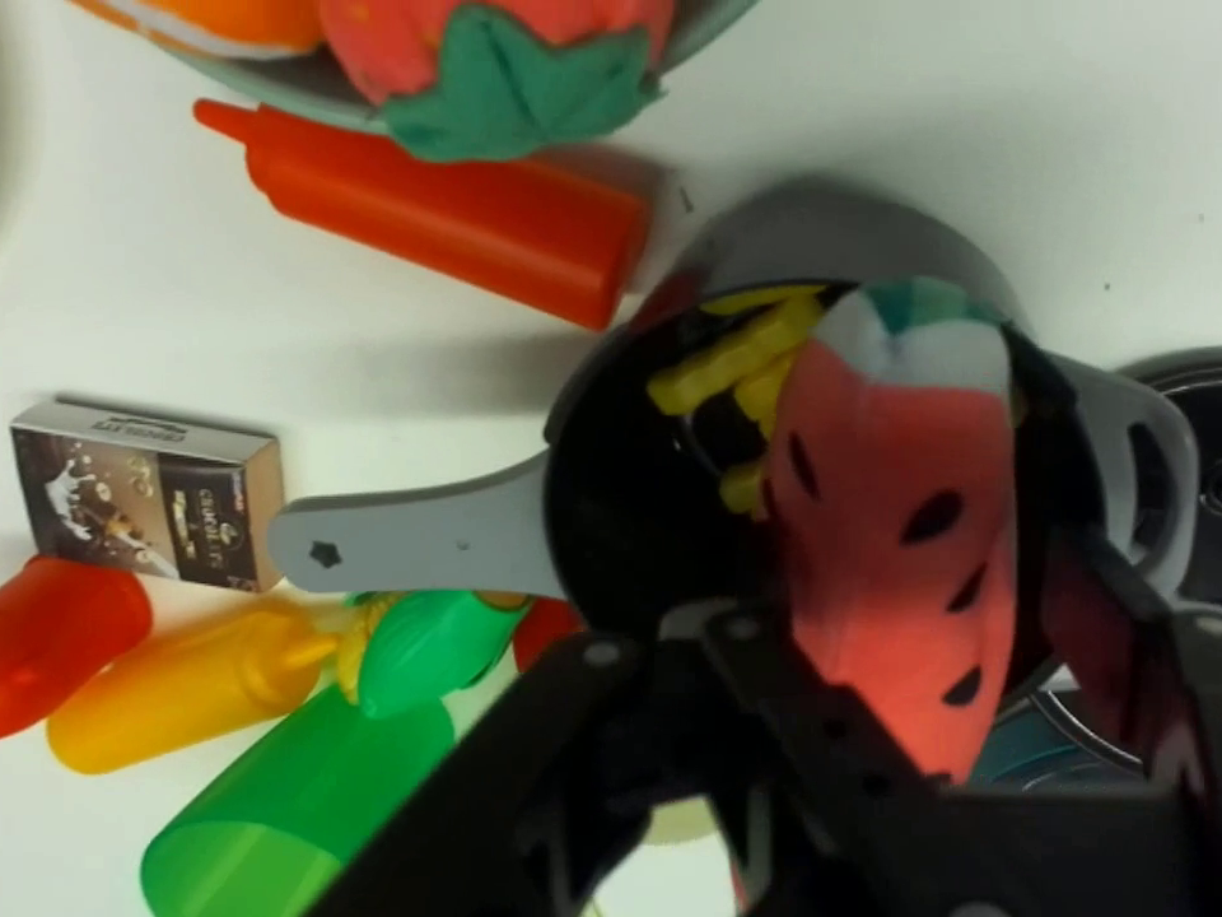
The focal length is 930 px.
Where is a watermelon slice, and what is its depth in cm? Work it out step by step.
Position in the image: (895, 504)
Opposite edges: (776, 532), (1014, 527)
Apparent size = sqrt((1014 - 776)^2 + (532 - 527)^2) = 238 px
Physical size: about 4.0 cm
Distance from the camera = focal length * physical size / apparent size = 930 * 4.0 / 238 = 15.6 cm
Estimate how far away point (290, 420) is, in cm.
29.1
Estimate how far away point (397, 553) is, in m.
0.216
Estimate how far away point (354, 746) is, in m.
0.291
